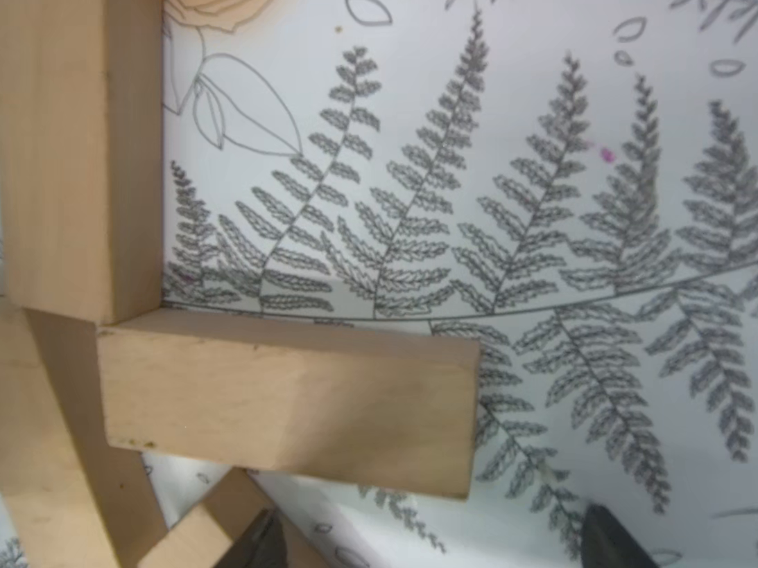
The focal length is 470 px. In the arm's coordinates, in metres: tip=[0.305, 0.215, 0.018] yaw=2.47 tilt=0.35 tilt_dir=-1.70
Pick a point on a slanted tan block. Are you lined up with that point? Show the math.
Slanted tan block: pixel (75, 487)
Where the gripper would land: (435, 510)
Gap right in the picture ≈ -0.076 m
Gap up in the picture ≈ 0.005 m
Picture right, in the arm's axes = (cos(yaw), sin(yaw)) = (cos(2.47), sin(2.47)) = (-0.783, 0.622)
Picture up, in the arm's axes = (-sin(yaw), cos(yaw)) = (-0.622, -0.783)
Move = gap right · picture right + gap up · picture up = -0.076 · (-0.783, 0.622) + 0.005 · (-0.622, -0.783) = (0.056, -0.051) m
Goal = tip + move = (0.305, 0.215) + (0.056, -0.051) = (0.361, 0.164) m
Length of the move = √(0.056² + (-0.051)²) = 0.076 m
Lined up (within 0.02 m)? 0.076 ≥ 0.02, so no
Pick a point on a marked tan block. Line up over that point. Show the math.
Marked tan block: pixel (343, 404)
Where the gripper would land: (435, 510)
Gap right in the picture ≈ -0.015 m
Gap up in the picture ≈ 0.028 m
Picture right, in the arm's axes = (cos(yaw), sin(yaw)) = (cos(2.47), sin(2.47)) = (-0.783, 0.622)
Picture up, in the arm's axes = (-sin(yaw), cos(yaw)) = (-0.622, -0.783)
Move = gap right · picture right + gap up · picture up = -0.015 · (-0.783, 0.622) + 0.028 · (-0.622, -0.783) = (-0.006, -0.031) m
Goal = tip + move = (0.305, 0.215) + (-0.006, -0.031) = (0.299, 0.184) m
Length of the move = √((-0.006)² + (-0.031)²) = 0.032 m
Lined up already (within 0.02 m)? 0.032 ≥ 0.02, so no
